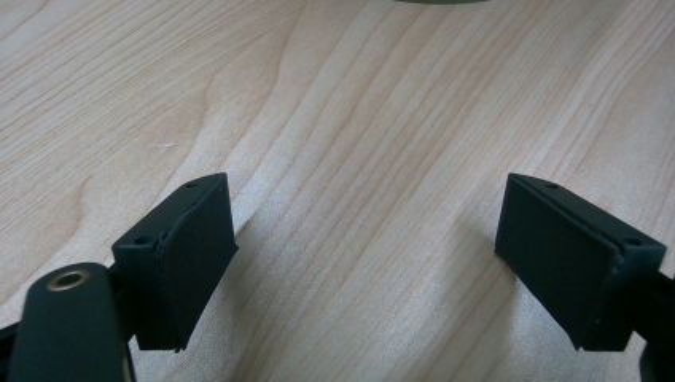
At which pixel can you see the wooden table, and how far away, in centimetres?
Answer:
(x=358, y=120), 12.1 cm
